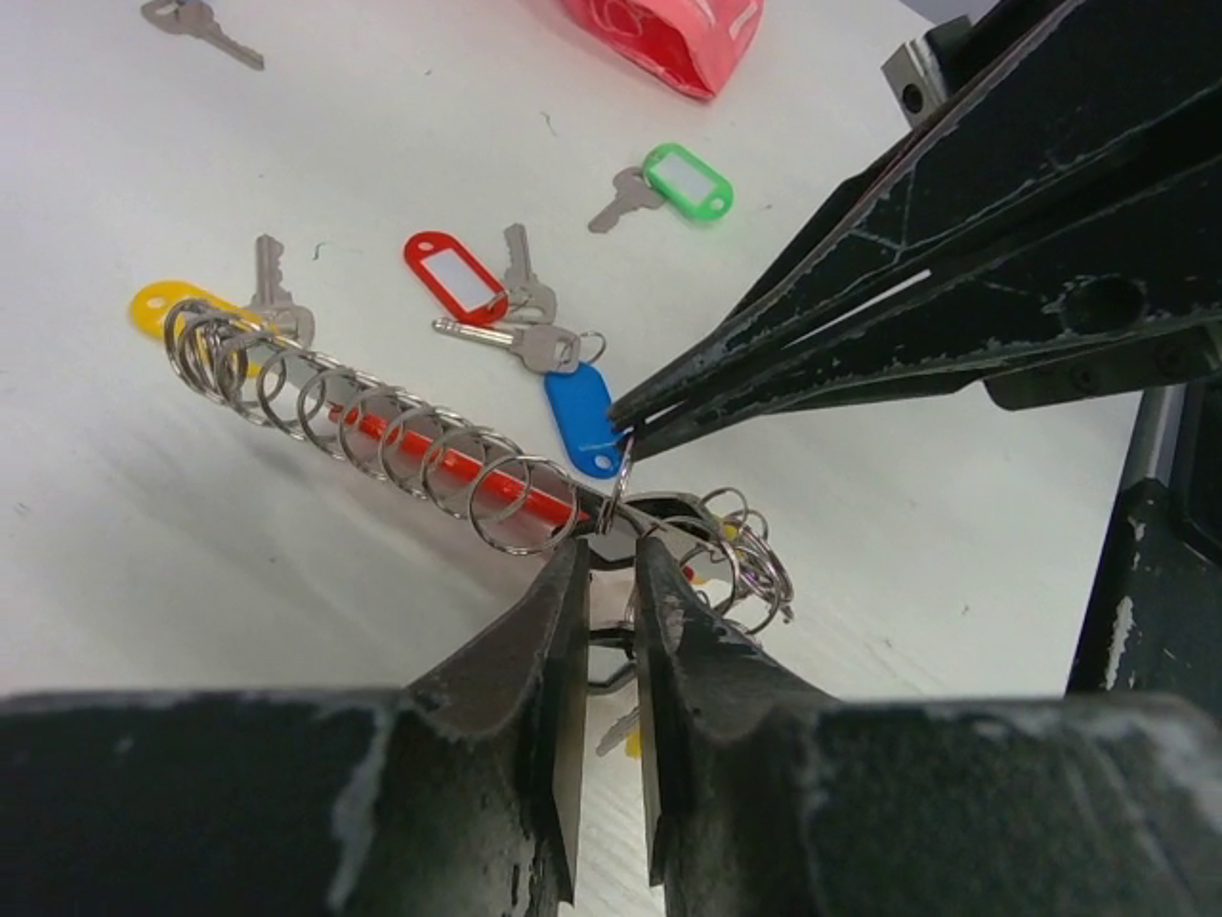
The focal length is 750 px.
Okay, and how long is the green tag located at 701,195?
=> 4.6 centimeters
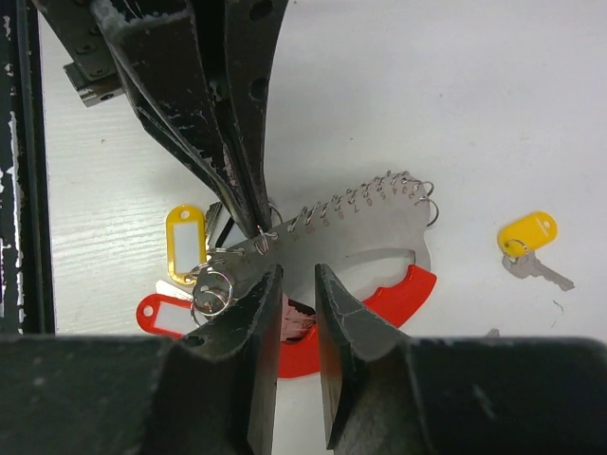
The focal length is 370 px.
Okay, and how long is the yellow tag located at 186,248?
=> 4.8 centimeters
